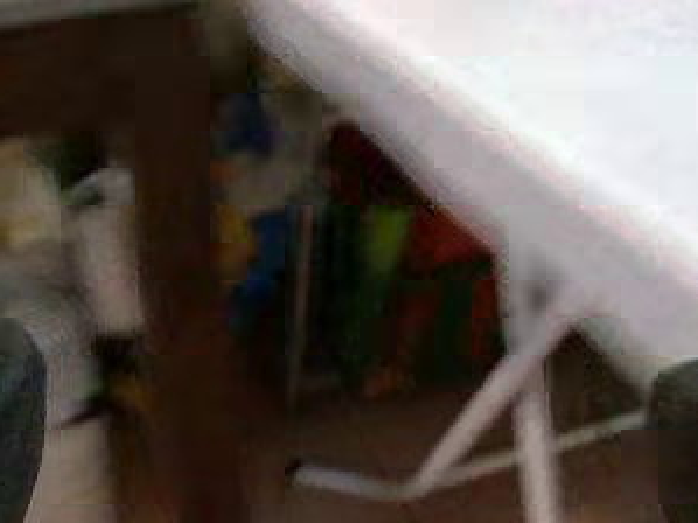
Q1. Work out how far the spot at pixel 461,164 is from the camera's viewpoint.
Options: 14.0 inches | 6.5 inches
A1. 14.0 inches

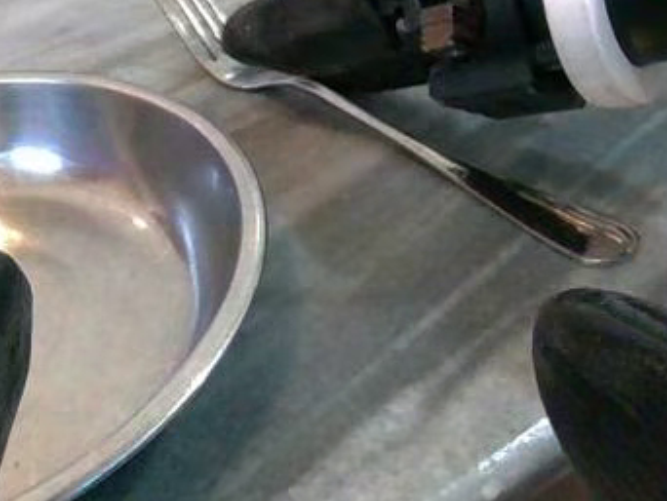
Q2. Work out how far the spot at pixel 77,90 is from the camera's viewpoint.
Options: 8.5 inches | 15.0 inches
A2. 8.5 inches

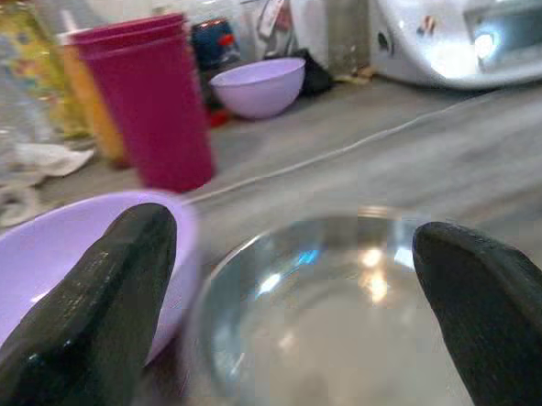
Q3. Work out how far the spot at pixel 492,48 is from the camera's viewpoint.
Options: 8.9 inches | 17.5 inches
A3. 17.5 inches

